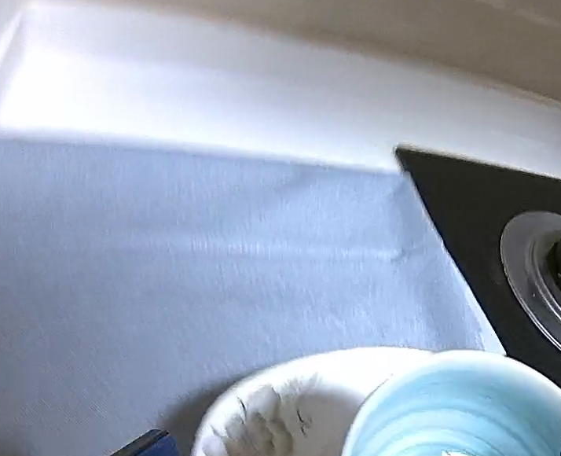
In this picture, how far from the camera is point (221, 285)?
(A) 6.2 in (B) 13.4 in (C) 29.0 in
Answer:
B
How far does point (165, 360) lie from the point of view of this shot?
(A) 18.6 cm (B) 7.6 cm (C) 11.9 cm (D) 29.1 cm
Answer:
D
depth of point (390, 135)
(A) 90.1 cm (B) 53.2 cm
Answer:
B
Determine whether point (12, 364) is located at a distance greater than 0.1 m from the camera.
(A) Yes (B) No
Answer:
A
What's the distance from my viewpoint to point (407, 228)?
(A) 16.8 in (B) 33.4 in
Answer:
A
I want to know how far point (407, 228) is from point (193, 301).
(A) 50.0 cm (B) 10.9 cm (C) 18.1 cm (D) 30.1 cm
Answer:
C
